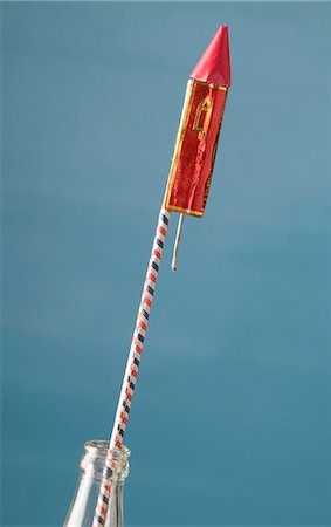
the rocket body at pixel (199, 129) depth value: 86.6 cm
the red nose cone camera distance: 86.8 cm
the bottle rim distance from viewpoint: 86.4 cm
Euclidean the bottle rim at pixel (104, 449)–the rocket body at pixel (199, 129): 19.0 cm
